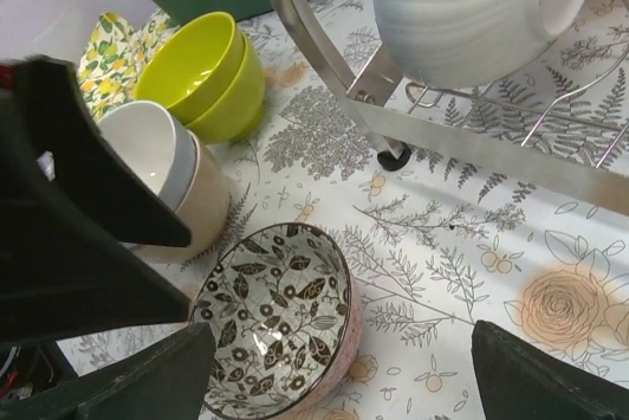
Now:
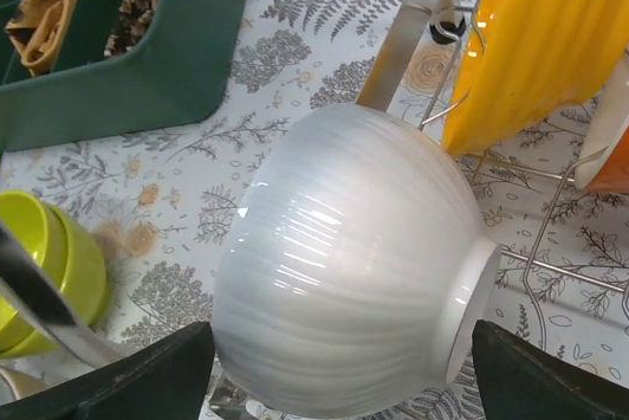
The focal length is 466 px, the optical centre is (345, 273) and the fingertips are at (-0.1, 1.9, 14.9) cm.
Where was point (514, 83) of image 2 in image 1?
out of view
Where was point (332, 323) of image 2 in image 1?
out of view
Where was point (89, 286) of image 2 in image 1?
[251, 96]
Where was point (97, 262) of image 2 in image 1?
[260, 81]
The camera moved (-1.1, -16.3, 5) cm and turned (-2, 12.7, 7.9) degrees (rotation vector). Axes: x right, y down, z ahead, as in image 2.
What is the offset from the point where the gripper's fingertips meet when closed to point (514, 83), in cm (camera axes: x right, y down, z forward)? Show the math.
Match in image 1: out of view, so can't triangulate
Estimated depth ≈ 15.3 cm
Right of the camera = (x - centre x) · depth / focal length = (514 - 345) · 15.3 / 466 = 5.5 cm
Down from the camera = (y - centre y) · depth / focal length = (83 - 273) · 15.3 / 466 = -6.2 cm
Offset = (right, down, depth) - fingertips = (5.5, -6.2, 15.3) - (-0.1, 1.9, 14.9) = (5.6, -8.1, 0.4) cm
If I closed now, would that point be between the fingertips? no
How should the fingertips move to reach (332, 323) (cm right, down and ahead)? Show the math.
Match in image 1: out of view, so can't triangulate
Estimated depth ≈ 12.8 cm
Right of the camera = (x - centre x) · depth / focal length = (332 - 345) · 12.8 / 466 = -0.4 cm
Down from the camera = (y - centre y) · depth / focal length = (323 - 273) · 12.8 / 466 = 1.4 cm
Offset = (right, down, depth) - fingertips = (-0.4, 1.4, 12.8) - (-0.1, 1.9, 14.9) = (-0.3, -0.5, -2.1) cm
If I closed now, would that point be between the fingertips? no
